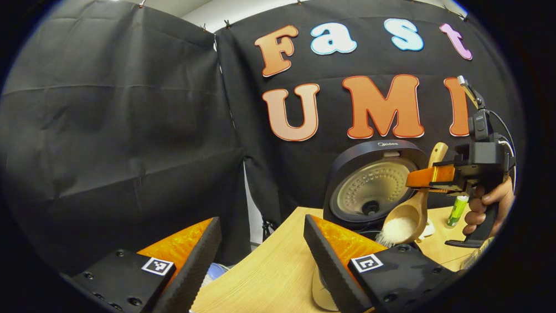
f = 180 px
Of the rice cooker at (373, 186) and pixel (271, 121), which is a longer way from the camera?
[a] the rice cooker at (373, 186) [b] pixel (271, 121)
-> b
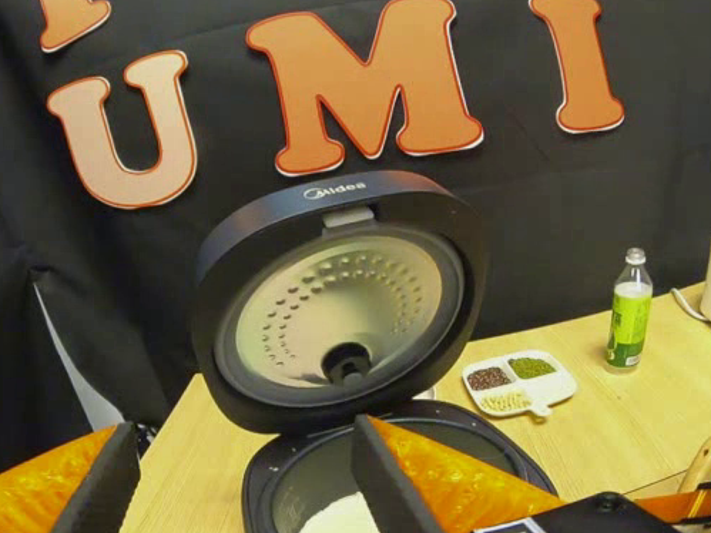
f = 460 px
Of the open rice cooker at (338, 401) and pixel (509, 63), which is a longer way from the camera?
[a] pixel (509, 63) [b] the open rice cooker at (338, 401)
-> a
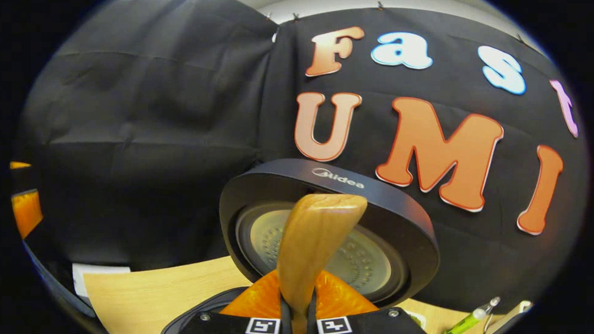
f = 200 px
Of the wooden spoon at (311, 245) and pixel (449, 130), which is a longer way from the camera?
[a] the wooden spoon at (311, 245) [b] pixel (449, 130)
-> b
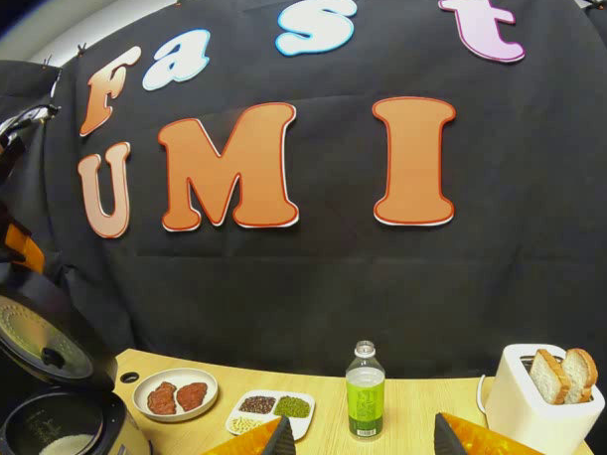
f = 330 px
Of pixel (355, 368) and pixel (190, 331), which is a longer way from the camera?
[a] pixel (355, 368) [b] pixel (190, 331)
-> b
